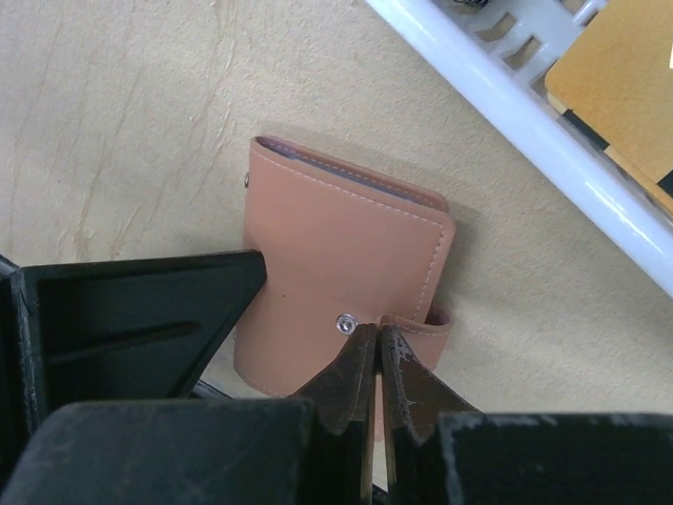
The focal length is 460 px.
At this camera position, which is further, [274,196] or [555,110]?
[274,196]

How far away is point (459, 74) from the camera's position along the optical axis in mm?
96

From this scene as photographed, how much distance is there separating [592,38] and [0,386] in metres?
0.164

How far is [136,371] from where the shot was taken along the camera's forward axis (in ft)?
0.475

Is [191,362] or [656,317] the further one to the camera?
[191,362]

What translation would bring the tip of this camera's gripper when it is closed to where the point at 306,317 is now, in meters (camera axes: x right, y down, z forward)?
(-0.025, -0.004, 0.028)

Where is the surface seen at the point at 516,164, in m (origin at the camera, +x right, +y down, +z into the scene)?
(0.056, -0.027, 0.137)

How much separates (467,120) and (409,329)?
0.070 metres

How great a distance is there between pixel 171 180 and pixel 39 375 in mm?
103

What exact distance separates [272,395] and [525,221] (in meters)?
0.127

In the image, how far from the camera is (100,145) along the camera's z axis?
0.214m

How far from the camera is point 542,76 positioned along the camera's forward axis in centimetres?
12.3

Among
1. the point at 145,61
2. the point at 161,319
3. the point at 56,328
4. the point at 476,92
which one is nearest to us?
the point at 476,92

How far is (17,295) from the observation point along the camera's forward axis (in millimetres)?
121

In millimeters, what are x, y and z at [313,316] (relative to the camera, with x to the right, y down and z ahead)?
(-8, 24, 173)

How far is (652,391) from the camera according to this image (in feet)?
0.474

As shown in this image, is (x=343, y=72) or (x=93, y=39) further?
(x=93, y=39)

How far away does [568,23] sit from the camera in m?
0.115

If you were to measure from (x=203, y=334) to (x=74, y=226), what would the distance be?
5.03 inches

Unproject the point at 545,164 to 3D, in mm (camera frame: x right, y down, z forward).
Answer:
(45, -19, 95)

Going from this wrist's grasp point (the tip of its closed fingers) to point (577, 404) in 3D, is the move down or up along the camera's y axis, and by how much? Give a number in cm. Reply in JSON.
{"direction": "down", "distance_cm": 2.8}

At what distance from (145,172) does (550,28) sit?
168 millimetres

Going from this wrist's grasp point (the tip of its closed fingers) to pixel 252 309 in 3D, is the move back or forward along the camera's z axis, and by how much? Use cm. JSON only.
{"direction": "forward", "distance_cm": 4.1}

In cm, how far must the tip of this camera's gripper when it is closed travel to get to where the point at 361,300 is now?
1.8

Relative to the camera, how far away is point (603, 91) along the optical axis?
3.69 inches

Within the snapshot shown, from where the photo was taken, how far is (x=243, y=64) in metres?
0.166

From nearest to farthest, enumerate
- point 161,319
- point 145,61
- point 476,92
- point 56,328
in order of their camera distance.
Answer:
point 476,92, point 56,328, point 161,319, point 145,61
